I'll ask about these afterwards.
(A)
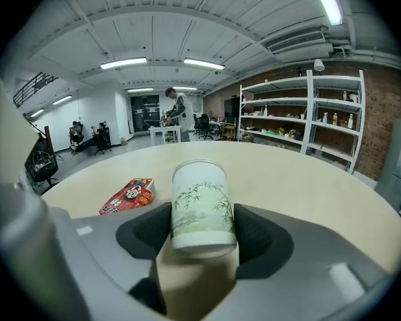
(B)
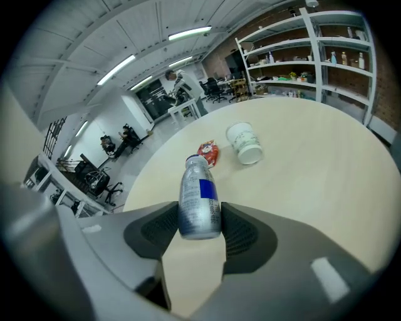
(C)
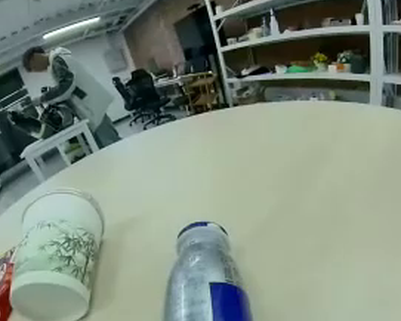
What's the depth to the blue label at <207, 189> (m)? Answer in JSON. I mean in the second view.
{"result_m": 0.091}

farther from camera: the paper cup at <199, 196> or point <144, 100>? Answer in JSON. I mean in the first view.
{"result": "point <144, 100>"}

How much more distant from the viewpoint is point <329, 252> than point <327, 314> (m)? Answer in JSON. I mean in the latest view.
{"result_m": 0.037}

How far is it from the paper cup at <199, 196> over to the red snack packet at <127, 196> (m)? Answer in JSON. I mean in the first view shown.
{"result_m": 0.128}

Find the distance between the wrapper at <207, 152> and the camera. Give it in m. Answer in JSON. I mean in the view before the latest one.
{"result_m": 0.268}

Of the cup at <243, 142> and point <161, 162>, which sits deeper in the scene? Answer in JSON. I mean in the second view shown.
{"result": "point <161, 162>"}

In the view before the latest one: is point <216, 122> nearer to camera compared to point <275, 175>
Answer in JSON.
{"result": false}

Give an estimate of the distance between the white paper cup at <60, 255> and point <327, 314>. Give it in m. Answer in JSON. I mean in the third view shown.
{"result_m": 0.176}

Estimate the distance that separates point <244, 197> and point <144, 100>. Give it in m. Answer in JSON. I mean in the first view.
{"result_m": 7.171}

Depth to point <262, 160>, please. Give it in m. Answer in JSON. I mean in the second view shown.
{"result_m": 0.199}

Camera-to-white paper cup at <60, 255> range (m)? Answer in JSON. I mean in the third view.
{"result_m": 0.133}

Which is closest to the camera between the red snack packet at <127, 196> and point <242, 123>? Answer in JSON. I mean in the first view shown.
{"result": "red snack packet at <127, 196>"}

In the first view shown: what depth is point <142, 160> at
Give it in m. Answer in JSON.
{"result_m": 0.321}

